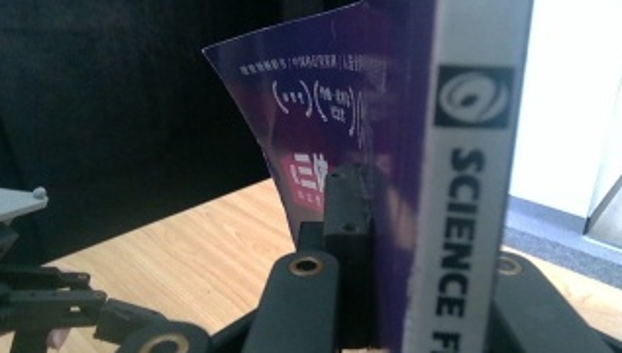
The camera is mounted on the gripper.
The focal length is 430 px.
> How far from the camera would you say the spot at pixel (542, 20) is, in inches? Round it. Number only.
62
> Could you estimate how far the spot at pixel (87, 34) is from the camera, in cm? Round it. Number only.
112
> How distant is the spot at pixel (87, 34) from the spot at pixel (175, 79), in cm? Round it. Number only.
25
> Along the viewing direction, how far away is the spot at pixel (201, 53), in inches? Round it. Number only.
52
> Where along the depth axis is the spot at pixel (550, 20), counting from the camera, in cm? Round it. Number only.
155
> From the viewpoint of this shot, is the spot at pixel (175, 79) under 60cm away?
No
